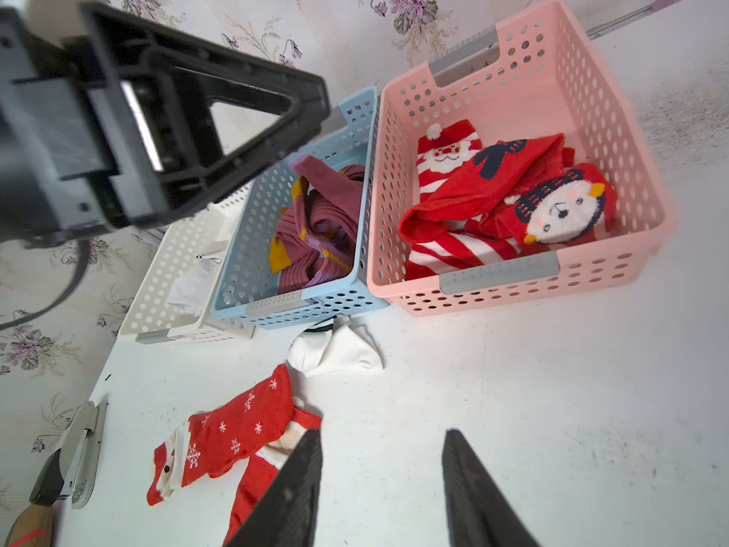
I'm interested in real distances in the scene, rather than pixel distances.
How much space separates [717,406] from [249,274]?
460 millimetres

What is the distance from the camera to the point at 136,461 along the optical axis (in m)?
0.458

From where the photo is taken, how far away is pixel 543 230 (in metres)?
0.254

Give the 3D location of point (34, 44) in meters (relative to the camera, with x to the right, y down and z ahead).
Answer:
(-0.101, -0.066, 0.098)

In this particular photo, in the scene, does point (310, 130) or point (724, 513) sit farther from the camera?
point (724, 513)

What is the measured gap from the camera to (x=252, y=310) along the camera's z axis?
13.22 inches

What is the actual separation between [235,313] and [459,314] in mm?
244

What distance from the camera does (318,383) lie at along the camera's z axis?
1.159 ft

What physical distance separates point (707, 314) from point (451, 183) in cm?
21.8

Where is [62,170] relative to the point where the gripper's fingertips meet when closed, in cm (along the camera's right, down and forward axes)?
(-10.9, -8.3, 1.4)

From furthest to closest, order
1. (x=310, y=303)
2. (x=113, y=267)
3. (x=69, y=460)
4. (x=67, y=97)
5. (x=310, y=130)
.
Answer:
(x=113, y=267) → (x=69, y=460) → (x=310, y=303) → (x=310, y=130) → (x=67, y=97)

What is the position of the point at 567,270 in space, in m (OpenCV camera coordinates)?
(0.146, -0.002, 0.213)

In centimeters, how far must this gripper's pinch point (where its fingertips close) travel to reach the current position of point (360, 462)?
22.5

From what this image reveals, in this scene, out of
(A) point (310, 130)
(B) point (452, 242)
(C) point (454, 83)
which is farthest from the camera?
(C) point (454, 83)

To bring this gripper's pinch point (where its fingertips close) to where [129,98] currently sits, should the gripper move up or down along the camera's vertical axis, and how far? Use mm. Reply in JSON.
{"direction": "up", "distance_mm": 106}

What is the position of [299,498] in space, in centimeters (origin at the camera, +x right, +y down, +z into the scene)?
(-1.5, 4.9, 7.3)

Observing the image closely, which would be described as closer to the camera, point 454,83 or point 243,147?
point 243,147

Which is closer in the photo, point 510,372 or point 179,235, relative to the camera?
point 510,372

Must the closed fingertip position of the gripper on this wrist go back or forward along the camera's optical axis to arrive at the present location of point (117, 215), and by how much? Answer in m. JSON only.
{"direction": "forward", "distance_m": 0.026}

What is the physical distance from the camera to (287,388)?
0.347 meters

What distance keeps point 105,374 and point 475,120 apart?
0.790 m

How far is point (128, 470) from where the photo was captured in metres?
0.458

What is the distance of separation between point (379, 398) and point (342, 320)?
3.61 inches

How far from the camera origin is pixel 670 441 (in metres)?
0.190

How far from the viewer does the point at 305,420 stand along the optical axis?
1.080 ft

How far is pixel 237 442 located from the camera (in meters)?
0.364

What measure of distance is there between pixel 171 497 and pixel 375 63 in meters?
0.622
